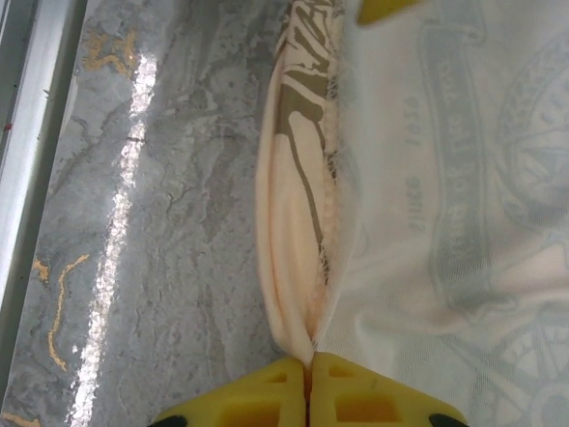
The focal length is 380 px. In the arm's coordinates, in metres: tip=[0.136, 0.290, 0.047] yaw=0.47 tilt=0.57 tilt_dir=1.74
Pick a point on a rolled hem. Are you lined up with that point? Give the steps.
Rolled hem: at (294, 242)
Where the gripper would land: (288, 349)
Error right in the picture ≈ -0.002 m
Error up in the picture ≈ 0.034 m
Picture right, in the arm's axes = (cos(yaw), sin(yaw)) = (cos(0.47), sin(0.47)) = (0.892, 0.453)
Picture up, in the arm's axes = (-sin(yaw), cos(yaw)) = (-0.453, 0.892)
Move = error right · picture right + error up · picture up = -0.002 · (0.892, 0.453) + 0.034 · (-0.453, 0.892) = (-0.017, 0.029) m
Target = tip + move = (0.136, 0.290) + (-0.017, 0.029) = (0.119, 0.319) m
Length of the move = √((-0.017)² + 0.029²) = 0.034 m
Lined up (within 0.02 m)? 0.034 ≥ 0.02, so no
